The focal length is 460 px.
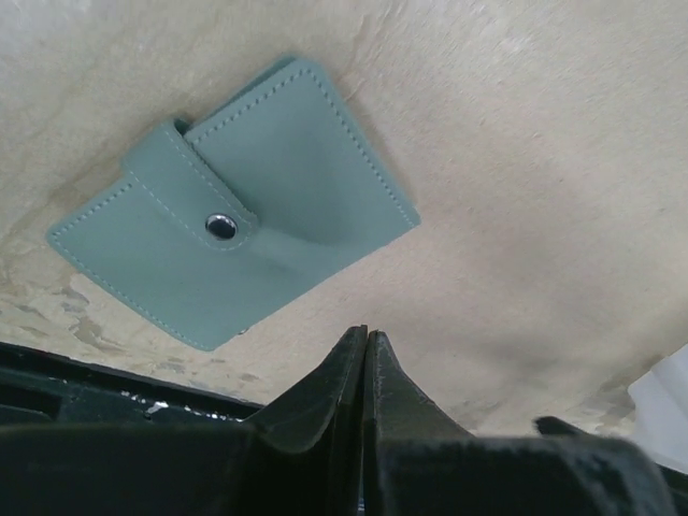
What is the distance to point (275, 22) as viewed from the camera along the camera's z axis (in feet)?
0.448

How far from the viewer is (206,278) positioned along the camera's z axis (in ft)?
0.561

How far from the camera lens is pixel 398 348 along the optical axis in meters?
0.240

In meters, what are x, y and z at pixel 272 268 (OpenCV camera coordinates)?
(-0.026, 0.004, 0.174)

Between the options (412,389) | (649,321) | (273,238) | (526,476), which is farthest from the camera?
(649,321)

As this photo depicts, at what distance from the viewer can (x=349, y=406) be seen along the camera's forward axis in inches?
3.33

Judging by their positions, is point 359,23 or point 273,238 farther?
point 273,238

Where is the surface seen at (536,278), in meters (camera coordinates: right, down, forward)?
(0.096, 0.010, 0.220)

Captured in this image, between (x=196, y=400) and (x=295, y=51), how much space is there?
18.0cm

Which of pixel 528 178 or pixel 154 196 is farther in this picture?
pixel 528 178

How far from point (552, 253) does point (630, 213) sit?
0.129 ft

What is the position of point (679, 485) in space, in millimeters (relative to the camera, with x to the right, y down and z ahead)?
(150, 102, 189)

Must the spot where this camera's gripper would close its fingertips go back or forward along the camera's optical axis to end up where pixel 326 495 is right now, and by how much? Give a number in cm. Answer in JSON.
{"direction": "back", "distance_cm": 9.4}

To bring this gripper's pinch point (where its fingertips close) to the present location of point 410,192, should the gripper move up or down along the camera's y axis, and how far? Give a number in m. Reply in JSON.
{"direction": "up", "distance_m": 0.051}

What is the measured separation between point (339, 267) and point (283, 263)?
2.2 centimetres

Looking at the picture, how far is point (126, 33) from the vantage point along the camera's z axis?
0.135 m

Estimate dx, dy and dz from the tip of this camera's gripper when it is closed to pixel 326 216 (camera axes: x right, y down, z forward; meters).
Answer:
(-0.014, -0.040, 0.017)

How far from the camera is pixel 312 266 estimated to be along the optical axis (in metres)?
0.178

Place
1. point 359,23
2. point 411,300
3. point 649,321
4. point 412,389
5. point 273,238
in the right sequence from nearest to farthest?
point 412,389 < point 359,23 < point 273,238 < point 411,300 < point 649,321

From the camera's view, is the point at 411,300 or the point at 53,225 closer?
the point at 53,225

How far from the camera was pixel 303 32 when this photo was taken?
0.139 m

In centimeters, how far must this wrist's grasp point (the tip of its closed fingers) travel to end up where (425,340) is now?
9.8

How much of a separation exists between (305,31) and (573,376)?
258 mm

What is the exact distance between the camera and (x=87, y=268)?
0.164 meters

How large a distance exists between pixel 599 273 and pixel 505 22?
14.0 cm

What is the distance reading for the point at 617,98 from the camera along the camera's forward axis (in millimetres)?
163

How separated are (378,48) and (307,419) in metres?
0.115
